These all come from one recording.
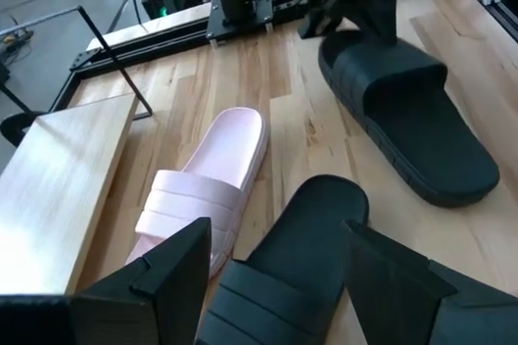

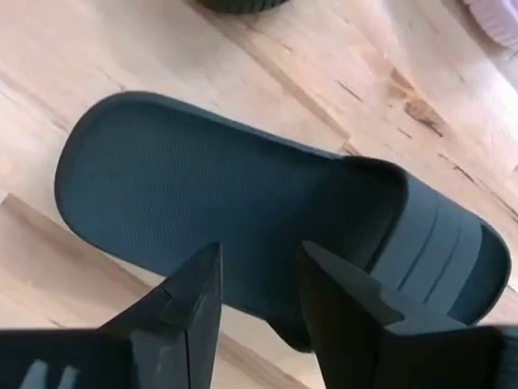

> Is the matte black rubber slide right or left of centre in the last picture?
left
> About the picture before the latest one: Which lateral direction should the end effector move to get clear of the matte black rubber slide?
left
